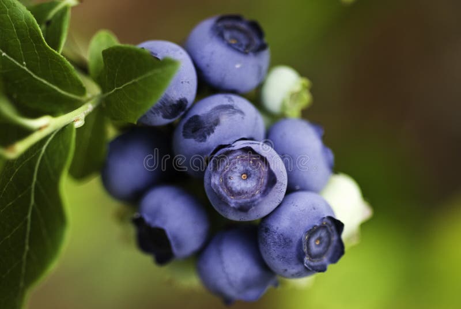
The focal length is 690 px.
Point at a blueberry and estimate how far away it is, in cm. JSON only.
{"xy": [214, 128], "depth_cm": 10.9}
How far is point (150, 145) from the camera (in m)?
0.122
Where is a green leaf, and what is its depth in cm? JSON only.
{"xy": [133, 81], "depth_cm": 10.4}
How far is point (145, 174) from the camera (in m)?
0.122
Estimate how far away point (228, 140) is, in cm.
10.9
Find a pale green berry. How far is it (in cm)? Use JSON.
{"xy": [347, 205], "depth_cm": 12.3}
